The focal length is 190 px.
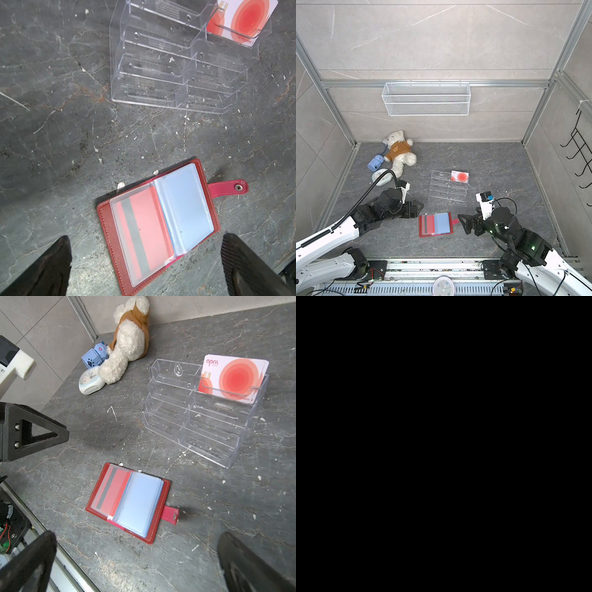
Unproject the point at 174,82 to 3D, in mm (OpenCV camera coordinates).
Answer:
(41, -94, 284)

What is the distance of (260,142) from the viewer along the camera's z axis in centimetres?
36.0

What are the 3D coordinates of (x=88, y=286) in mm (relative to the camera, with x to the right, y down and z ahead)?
(-63, 135, 200)

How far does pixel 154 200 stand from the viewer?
0.770 feet

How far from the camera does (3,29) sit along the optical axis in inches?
7.75

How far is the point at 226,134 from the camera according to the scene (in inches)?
12.64

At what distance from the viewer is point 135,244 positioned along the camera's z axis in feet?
0.718

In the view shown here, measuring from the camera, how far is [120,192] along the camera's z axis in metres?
0.228

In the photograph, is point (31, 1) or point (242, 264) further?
point (31, 1)

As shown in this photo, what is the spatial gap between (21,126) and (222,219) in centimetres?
29.3

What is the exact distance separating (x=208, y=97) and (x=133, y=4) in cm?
17.8

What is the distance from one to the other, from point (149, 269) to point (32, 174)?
0.164m

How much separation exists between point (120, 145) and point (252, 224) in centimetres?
25.9

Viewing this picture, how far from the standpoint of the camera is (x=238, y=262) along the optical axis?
0.080 meters

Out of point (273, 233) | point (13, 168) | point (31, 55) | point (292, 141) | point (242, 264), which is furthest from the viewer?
point (292, 141)

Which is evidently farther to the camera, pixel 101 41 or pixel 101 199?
pixel 101 41

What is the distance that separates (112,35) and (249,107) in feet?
0.908

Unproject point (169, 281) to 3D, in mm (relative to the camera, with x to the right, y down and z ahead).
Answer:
(28, 158, 240)

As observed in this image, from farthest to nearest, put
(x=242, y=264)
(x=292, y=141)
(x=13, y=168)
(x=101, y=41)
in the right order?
(x=292, y=141), (x=101, y=41), (x=13, y=168), (x=242, y=264)

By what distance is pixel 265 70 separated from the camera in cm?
40.0

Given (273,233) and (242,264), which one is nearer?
(242,264)

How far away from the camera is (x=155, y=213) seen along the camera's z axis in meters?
0.234

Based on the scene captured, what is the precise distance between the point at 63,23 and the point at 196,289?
0.363 m
